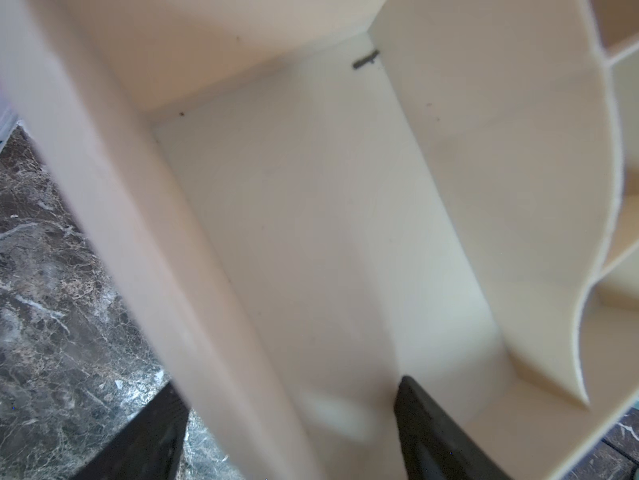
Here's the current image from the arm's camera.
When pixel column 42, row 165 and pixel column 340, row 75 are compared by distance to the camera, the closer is pixel column 340, row 75.
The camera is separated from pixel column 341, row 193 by 9.5 centimetres.
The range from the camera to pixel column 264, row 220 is 8.6 centimetres.
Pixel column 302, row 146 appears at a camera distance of 9.1 centimetres.
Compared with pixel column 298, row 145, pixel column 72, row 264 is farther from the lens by 16.2 centimetres.
